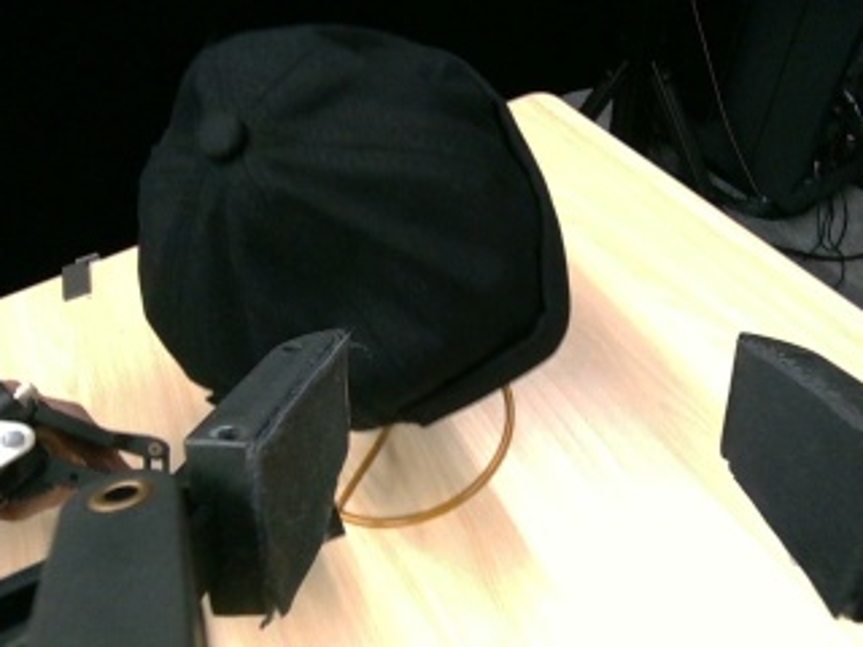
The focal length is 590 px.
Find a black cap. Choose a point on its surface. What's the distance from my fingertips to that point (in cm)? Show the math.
Where the fingertips would meet: pixel (525, 357), depth ≈ 11.2 cm
Black cap: pixel (346, 211), depth ≈ 19.6 cm
Ahead = object depth - fingertip depth = 19.6 - 11.2 = 8.4 cm
Right of the fingertips ≈ -5.3 cm
Down from the fingertips ≈ -4.4 cm
Total distance = √(ahead² + right² + down²) = √(8.4² + (-5.3)² + (-4.4)²) = 10.9 cm
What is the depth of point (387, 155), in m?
0.199
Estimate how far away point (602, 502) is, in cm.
35.7
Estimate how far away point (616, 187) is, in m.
0.552
